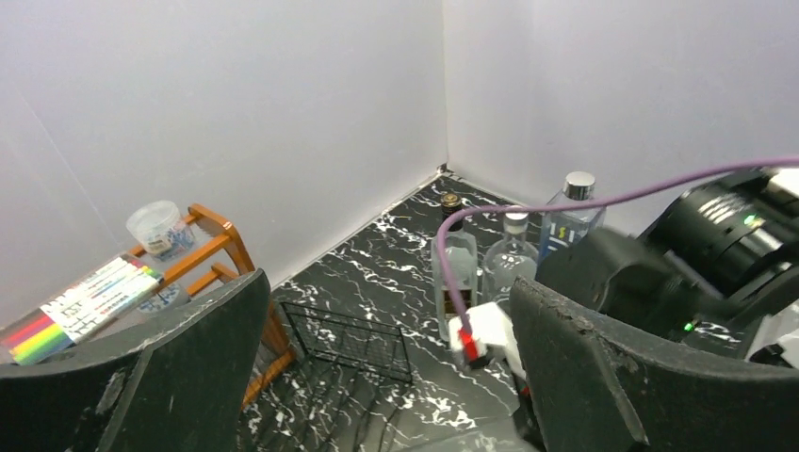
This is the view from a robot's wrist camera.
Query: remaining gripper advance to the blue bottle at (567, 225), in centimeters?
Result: Around 24cm
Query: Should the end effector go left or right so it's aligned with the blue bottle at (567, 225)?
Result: Right
